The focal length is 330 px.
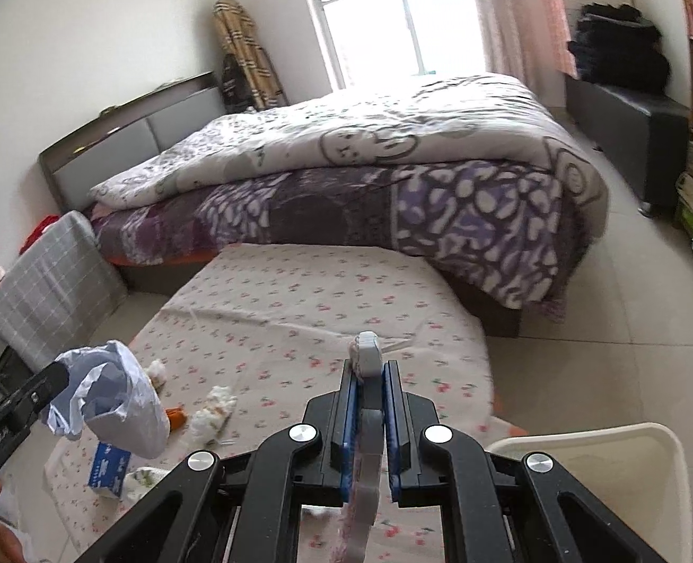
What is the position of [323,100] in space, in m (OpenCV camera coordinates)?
(-0.141, -0.966, 1.564)

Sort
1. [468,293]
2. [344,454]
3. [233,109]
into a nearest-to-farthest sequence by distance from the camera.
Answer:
[344,454]
[468,293]
[233,109]

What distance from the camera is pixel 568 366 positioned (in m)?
0.520

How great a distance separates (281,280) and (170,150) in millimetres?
1587

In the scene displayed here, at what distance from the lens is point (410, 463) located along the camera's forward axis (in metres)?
0.066

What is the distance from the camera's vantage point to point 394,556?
0.628ft

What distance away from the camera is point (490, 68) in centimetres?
169.8

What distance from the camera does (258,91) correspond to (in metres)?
2.274

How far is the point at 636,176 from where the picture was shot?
759mm

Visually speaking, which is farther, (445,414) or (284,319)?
(284,319)

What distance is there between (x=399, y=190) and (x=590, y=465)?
18.84 inches

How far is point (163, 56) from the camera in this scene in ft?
5.488

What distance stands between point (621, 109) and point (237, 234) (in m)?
1.351

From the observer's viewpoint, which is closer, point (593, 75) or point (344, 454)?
point (344, 454)

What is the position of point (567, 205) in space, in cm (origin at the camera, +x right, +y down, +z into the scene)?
(35.2, -12.6, 43.0)

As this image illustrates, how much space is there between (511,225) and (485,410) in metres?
0.273

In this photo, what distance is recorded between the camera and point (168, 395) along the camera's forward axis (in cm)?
40.4
